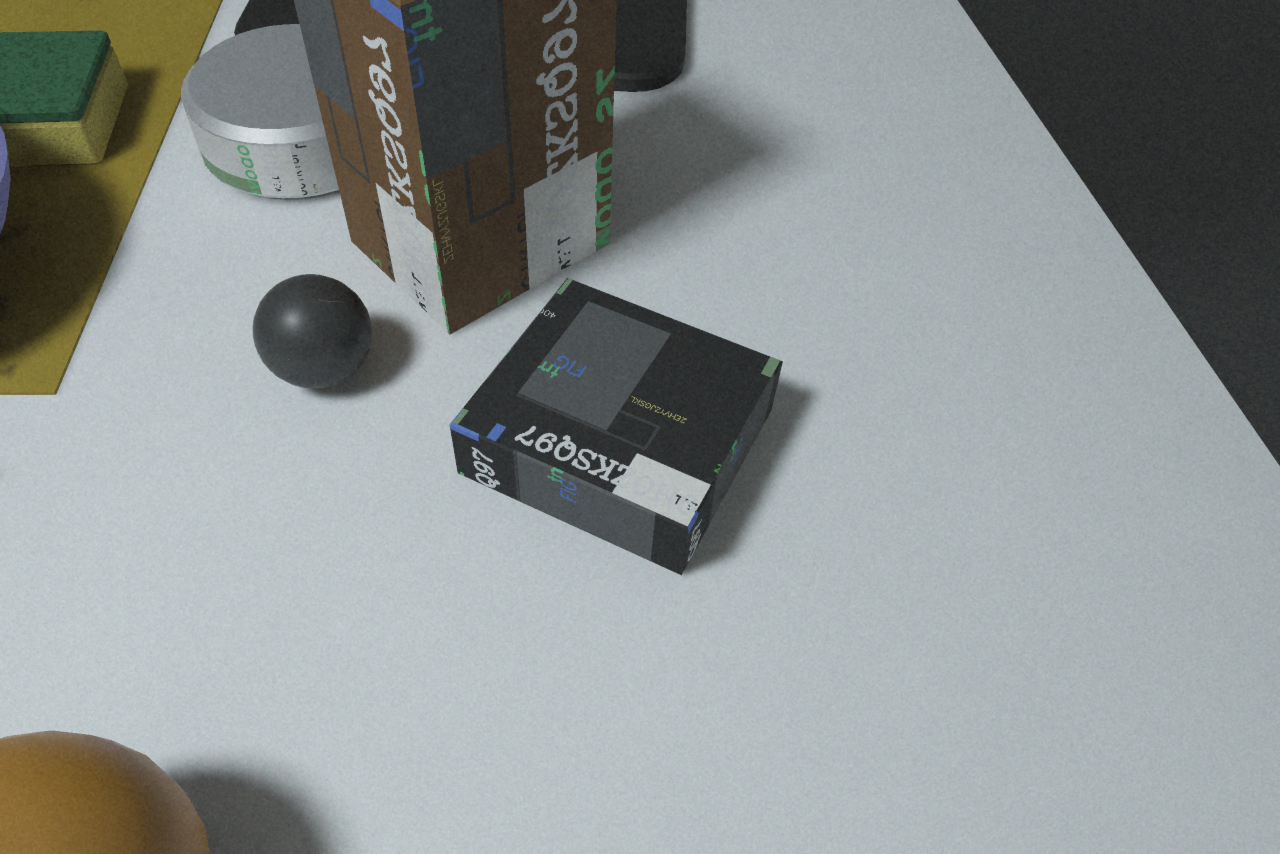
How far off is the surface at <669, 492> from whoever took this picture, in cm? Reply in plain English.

I'd estimate 30.5 cm.

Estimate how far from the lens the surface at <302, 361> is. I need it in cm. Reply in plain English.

Roughly 33.4 cm from the viewpoint.

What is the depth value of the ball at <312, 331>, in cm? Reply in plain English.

I'd say 33.1 cm.

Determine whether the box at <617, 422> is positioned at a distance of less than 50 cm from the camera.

Yes

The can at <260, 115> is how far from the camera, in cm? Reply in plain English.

Somewhere near 40.0 cm.

